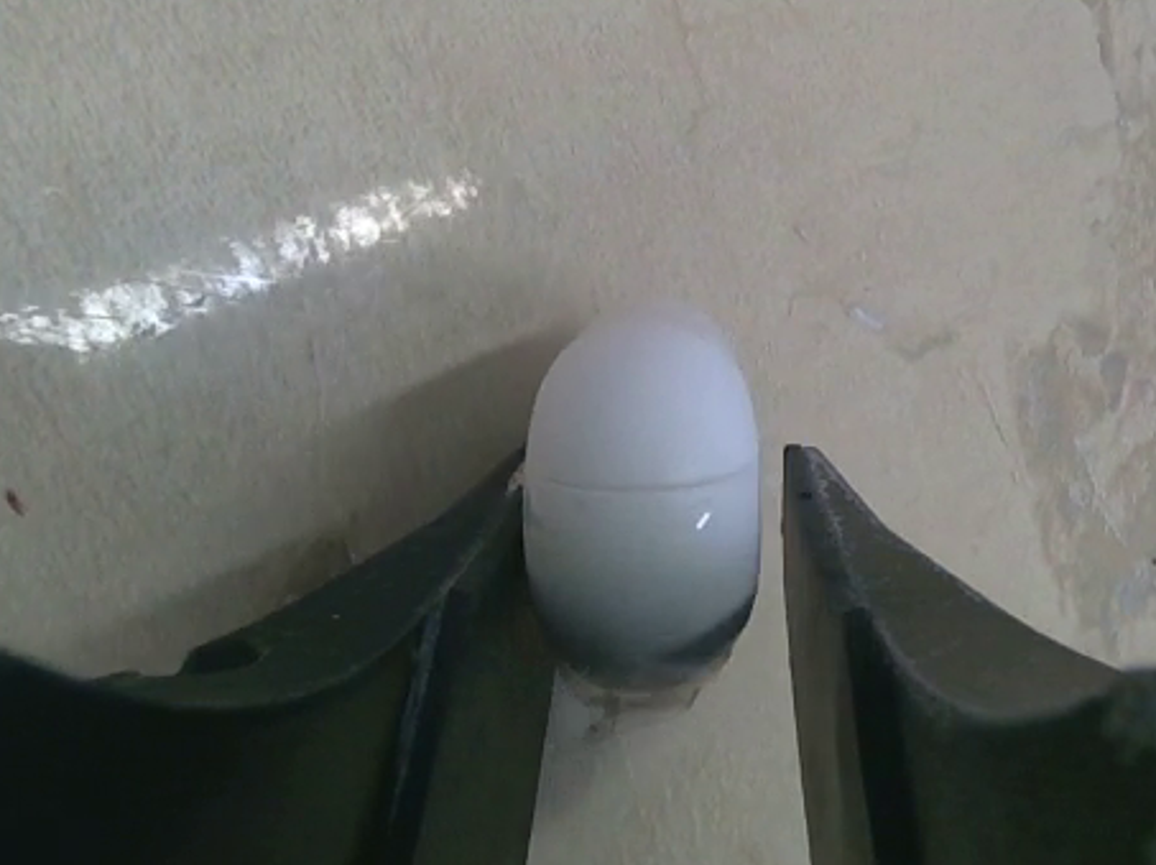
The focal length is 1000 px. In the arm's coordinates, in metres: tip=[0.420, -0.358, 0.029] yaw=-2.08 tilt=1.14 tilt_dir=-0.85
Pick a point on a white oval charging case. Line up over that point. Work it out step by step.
White oval charging case: at (641, 480)
Going straight down, the gripper lands at: (619, 462)
Error right in the image ≈ -0.023 m, after correcting for the viewing angle (in raw pixels, the point is right of the landing spot)
Error up in the image ≈ -0.004 m
Image right, in the arm's axes = (cos(yaw), sin(yaw)) = (cos(-2.08), sin(-2.08)) = (-0.487, -0.873)
Image up, in the arm's axes = (-sin(yaw), cos(yaw)) = (0.873, -0.487)
Move = error right · image right + error up · image up = -0.023 · (-0.487, -0.873) + (-0.004) · (0.873, -0.487) = (0.008, 0.022) m
Target = tip + move = (0.420, -0.358) + (0.008, 0.022) = (0.428, -0.336) m
Distance to move = √(0.008² + 0.022²) = 0.023 m
Lined up already (within 0.02 m)? 0.023 ≥ 0.02, so no
